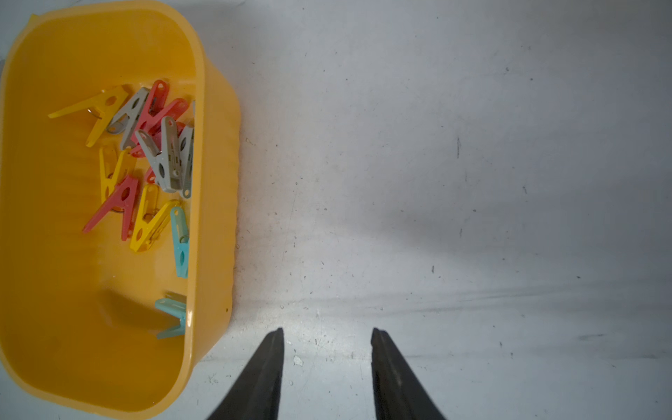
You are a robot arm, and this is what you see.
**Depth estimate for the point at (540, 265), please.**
0.163 m

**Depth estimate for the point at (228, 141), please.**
0.171 m

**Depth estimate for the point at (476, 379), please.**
0.170 m

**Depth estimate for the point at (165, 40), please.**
0.173 m

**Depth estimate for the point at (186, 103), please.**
0.206 m

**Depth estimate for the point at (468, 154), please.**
0.172 m

